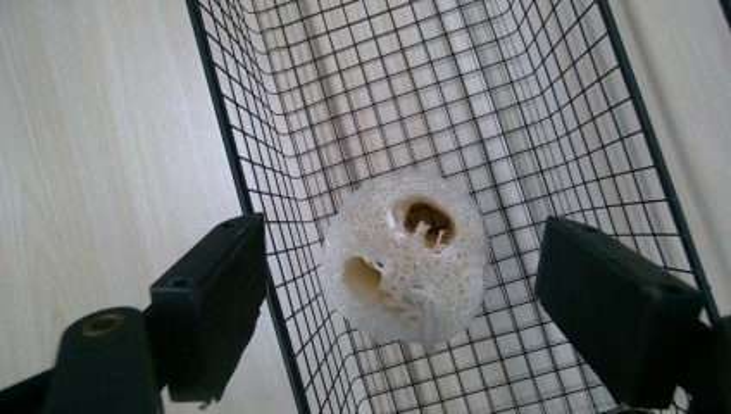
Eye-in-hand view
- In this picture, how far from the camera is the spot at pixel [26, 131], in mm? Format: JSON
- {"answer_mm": 242}
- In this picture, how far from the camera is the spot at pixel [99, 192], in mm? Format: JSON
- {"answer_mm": 235}
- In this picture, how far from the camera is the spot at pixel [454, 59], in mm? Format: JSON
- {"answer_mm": 213}
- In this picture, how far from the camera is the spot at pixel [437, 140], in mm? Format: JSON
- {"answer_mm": 213}
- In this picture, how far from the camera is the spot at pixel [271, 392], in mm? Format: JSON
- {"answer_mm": 217}
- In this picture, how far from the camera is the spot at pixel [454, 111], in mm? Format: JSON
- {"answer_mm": 212}
